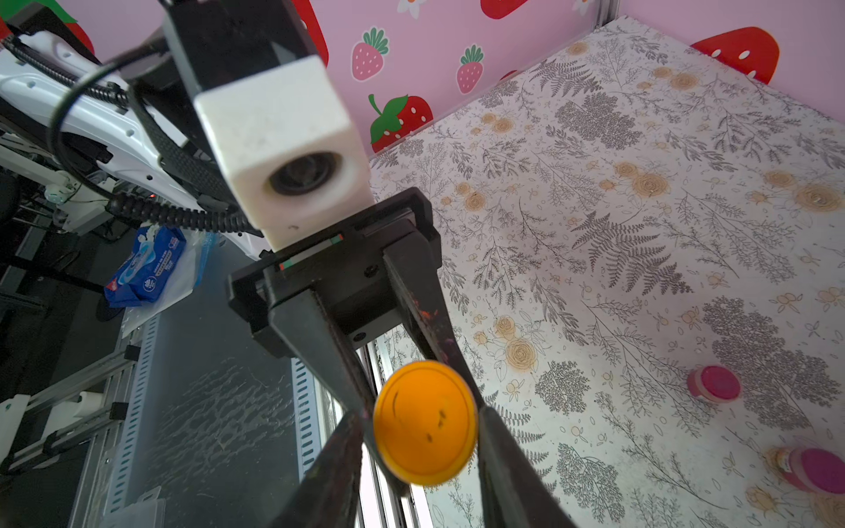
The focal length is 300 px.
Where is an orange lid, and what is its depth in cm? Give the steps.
Pixel: (424, 429)
Edges: (372, 423), (478, 423)
Apparent size = 478 - 372 = 106 px
True size ≈ 3.1 cm
Depth = focal length · true size / apparent size = 300 · 3.1 / 106 = 8.8 cm
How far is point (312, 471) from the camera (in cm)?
6.9
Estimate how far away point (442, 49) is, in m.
0.630
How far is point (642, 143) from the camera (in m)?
0.485
